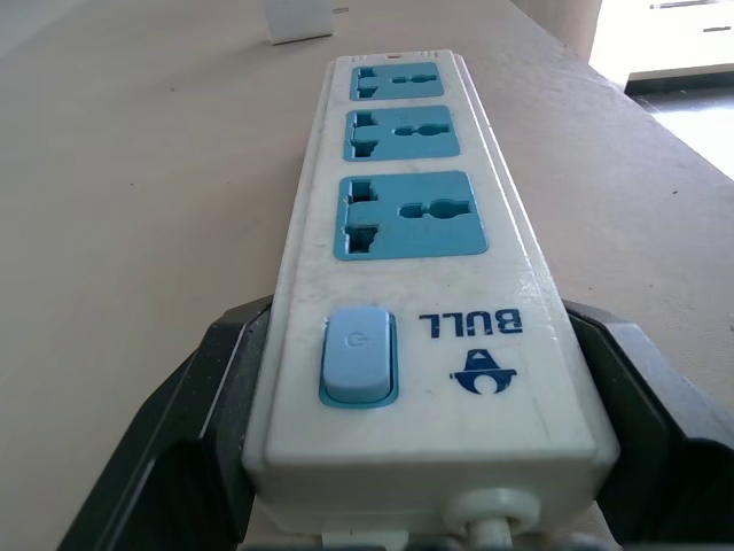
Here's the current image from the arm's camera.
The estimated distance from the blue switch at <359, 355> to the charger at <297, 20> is 0.298 m.
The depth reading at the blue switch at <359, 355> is 0.074 m.
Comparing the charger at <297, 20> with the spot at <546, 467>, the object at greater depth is the charger at <297, 20>.
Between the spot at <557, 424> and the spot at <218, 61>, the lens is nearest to the spot at <557, 424>.
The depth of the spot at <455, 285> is 0.088 m.
